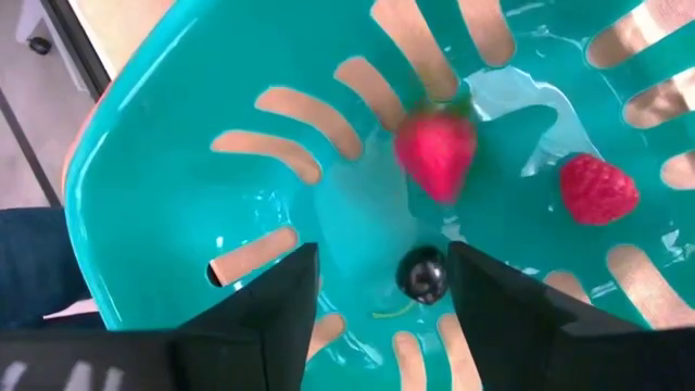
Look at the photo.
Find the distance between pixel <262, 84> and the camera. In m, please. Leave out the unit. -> 0.116
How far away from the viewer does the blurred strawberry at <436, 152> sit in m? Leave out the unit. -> 0.148
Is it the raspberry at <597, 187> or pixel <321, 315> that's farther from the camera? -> pixel <321, 315>
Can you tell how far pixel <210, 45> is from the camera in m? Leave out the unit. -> 0.089
